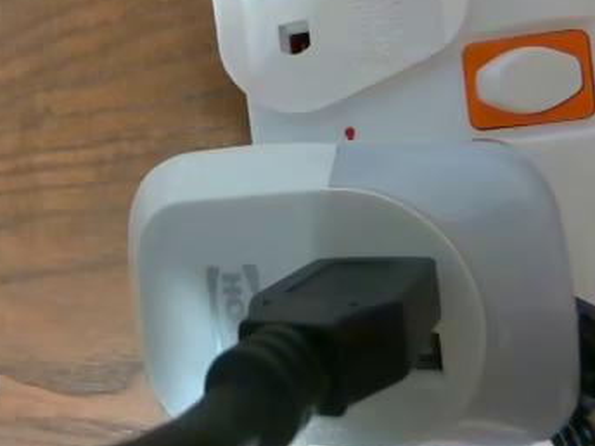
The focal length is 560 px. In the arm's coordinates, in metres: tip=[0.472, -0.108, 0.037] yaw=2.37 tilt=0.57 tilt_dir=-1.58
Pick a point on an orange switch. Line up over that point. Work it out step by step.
Orange switch: pixel (492, 116)
Where the gripper would land: (230, 363)
Gap right in the picture ≈ 0.040 m
Gap up in the picture ≈ 0.042 m
Picture right, in the arm's axes = (cos(yaw), sin(yaw)) = (cos(2.37), sin(2.37)) = (-0.717, 0.697)
Picture up, in the arm's axes = (-sin(yaw), cos(yaw)) = (-0.697, -0.717)
Move = gap right × picture right + gap up × picture up = 0.040 × (-0.717, 0.697) + 0.042 × (-0.697, -0.717) = (-0.058, -0.002) m
Target = tip + move = (0.472, -0.108) + (-0.058, -0.002) = (0.414, -0.110) m
Length of the move = √((-0.058)² + (-0.002)²) = 0.058 m
Lined up already (within 0.02 m)? 0.058 ≥ 0.02, so no
